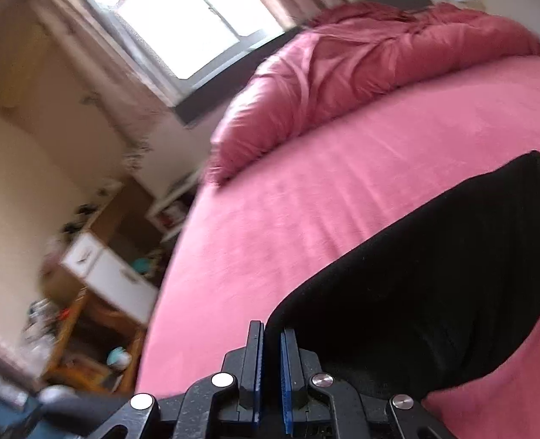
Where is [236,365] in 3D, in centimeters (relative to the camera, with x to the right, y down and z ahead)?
(-1.1, 4.6, 7.5)

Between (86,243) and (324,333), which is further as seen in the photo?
(86,243)

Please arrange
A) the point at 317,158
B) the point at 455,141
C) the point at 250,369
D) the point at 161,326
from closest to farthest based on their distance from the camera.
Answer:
the point at 250,369, the point at 455,141, the point at 161,326, the point at 317,158

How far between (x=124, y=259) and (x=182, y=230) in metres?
0.726

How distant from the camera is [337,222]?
0.439 metres

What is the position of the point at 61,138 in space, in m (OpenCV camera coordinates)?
(-1.674, -0.740, 1.585)

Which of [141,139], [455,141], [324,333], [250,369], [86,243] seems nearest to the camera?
[250,369]

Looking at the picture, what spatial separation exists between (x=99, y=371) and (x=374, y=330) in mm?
1521

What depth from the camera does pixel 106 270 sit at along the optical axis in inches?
51.36

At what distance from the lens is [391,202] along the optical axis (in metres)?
0.397

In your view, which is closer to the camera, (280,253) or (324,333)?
(324,333)

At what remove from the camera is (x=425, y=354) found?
114 mm

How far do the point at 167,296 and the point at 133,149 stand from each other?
56.54 inches

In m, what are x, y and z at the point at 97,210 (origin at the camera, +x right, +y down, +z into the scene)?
(-1.293, -0.115, 1.681)

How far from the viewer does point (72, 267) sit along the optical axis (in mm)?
1107

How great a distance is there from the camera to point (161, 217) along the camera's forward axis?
5.551 feet

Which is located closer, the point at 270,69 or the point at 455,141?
the point at 455,141

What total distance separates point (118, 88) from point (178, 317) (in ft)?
5.275

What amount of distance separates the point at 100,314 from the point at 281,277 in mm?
1214

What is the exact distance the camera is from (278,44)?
1297mm

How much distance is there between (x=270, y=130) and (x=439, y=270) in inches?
32.20

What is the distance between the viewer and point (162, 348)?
1.527 feet

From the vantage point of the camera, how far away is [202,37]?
1465mm
